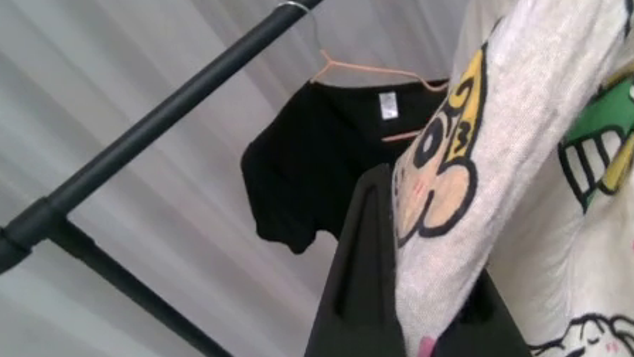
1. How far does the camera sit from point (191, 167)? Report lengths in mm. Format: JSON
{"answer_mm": 929}
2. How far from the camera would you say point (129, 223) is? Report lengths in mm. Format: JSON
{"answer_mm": 892}
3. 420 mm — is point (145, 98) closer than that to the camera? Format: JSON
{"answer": false}
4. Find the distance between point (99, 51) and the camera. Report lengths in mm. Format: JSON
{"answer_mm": 771}
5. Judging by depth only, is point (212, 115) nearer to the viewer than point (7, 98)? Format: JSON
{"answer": false}
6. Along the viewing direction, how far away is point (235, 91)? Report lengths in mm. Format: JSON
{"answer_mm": 915}
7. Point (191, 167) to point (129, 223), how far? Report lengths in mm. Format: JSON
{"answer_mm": 154}
